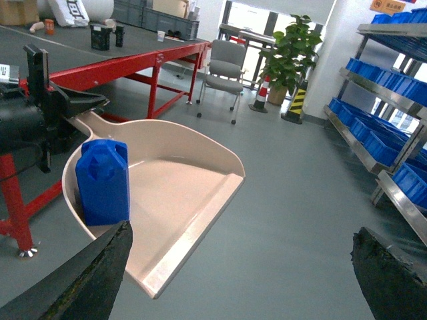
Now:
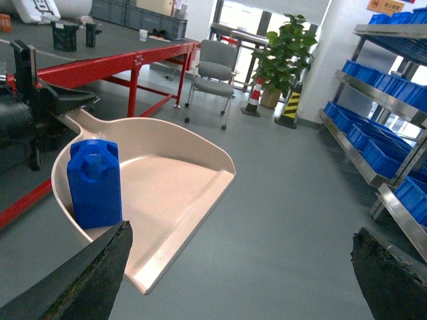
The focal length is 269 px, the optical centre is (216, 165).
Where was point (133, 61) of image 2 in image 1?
[155, 59]
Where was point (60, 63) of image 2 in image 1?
[101, 60]
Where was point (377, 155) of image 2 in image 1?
[378, 145]
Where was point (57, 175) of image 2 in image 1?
moved
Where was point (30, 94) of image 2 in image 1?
moved
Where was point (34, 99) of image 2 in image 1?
moved
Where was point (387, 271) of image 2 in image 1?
on the gripper
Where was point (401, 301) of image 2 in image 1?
on the gripper
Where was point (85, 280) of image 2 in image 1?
on the gripper
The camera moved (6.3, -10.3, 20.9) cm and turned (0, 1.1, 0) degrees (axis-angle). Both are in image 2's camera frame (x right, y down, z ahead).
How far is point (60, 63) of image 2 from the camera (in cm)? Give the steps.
In image 1: (101, 60)
Lens distortion: small
Without the rotation = (101, 60) rotated by (0, -1.1, 0) degrees = (95, 59)
Parallax in x = 95 - 60 = 35 px
Pixels from centre = 95 - 216 = -121 px
Depth = (focal length * move right - pixels from centre * move ahead) / parallax = (269 * 6.3 - (-121) * 20.9) / 35 = (1694.7 - (-2528.9)) / 35 = 4223.6 / 35 = 120.7 cm
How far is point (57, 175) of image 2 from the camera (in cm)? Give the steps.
In image 1: it moved, so can't triangulate
Depth by eye ~ 26.5 cm
